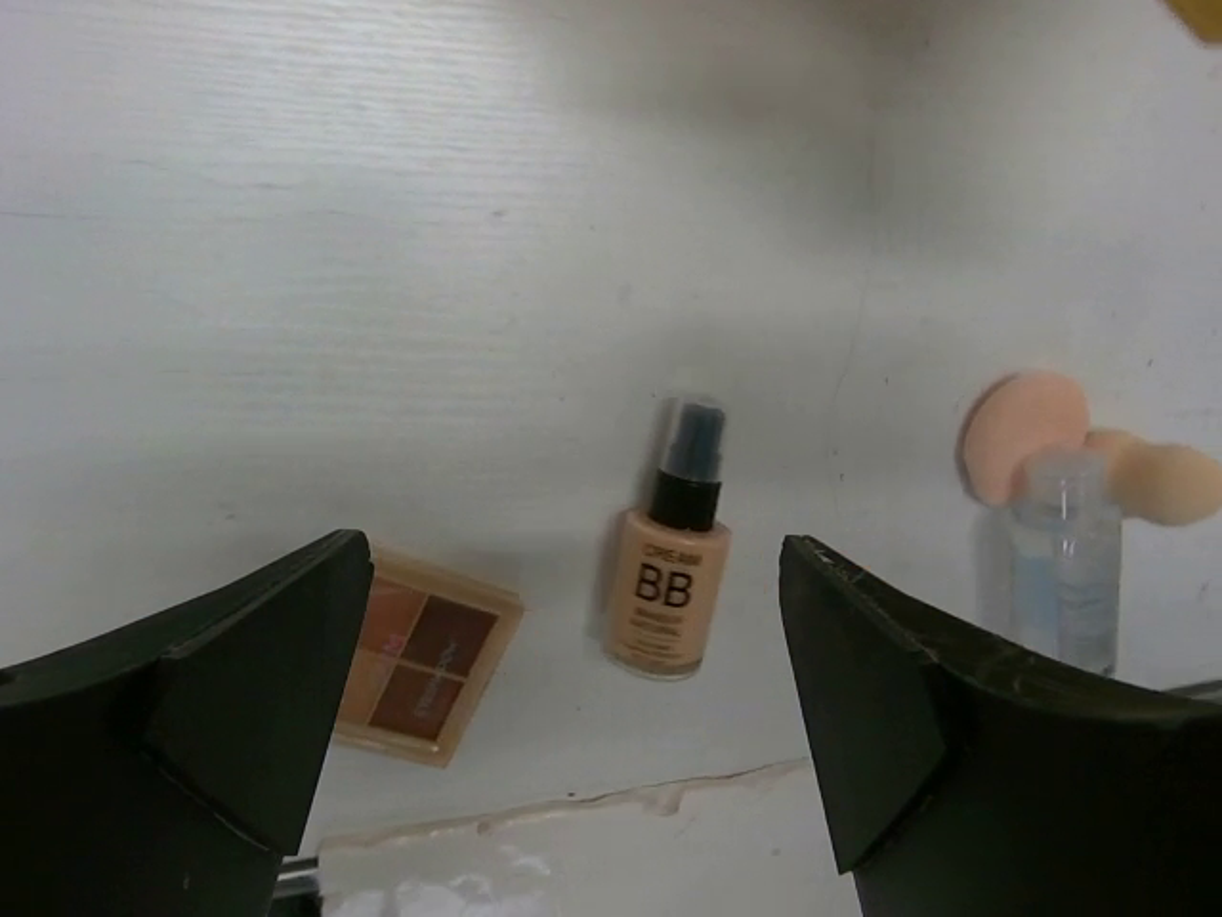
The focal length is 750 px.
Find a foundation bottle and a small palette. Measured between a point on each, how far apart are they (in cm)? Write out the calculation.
Foundation bottle: at (671, 585), depth: about 25.3 cm
Small palette: at (424, 656), depth: about 25.5 cm
Gap across the image: about 8.7 cm
Depth gap = 25.5 - 25.3 = 0.2 cm
Straight-line distance = sqrt(gap across the image^2 + depth gap^2) = sqrt(8.7^2 + 0.2^2) = 8.7 cm
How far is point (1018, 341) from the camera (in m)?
0.306
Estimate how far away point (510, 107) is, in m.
0.222
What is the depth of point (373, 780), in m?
0.270
